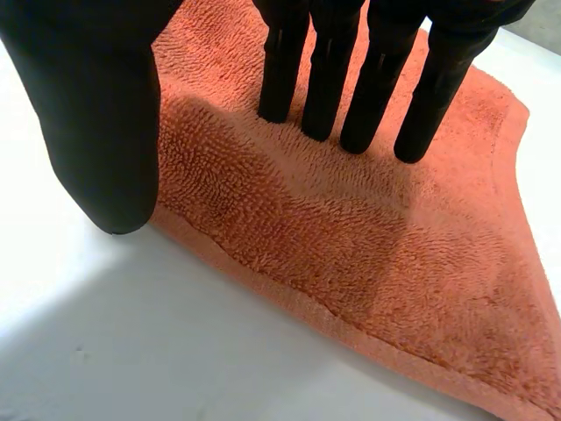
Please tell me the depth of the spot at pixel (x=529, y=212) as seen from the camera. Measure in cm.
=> 18.8cm.
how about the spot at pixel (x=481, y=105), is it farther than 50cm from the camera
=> No.
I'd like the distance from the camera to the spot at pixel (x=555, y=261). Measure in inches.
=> 6.9in.
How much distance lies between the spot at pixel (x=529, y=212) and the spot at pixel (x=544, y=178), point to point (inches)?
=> 1.4in.
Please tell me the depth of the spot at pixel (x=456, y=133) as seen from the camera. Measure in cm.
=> 19.6cm.
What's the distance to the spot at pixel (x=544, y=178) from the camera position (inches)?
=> 8.1in.
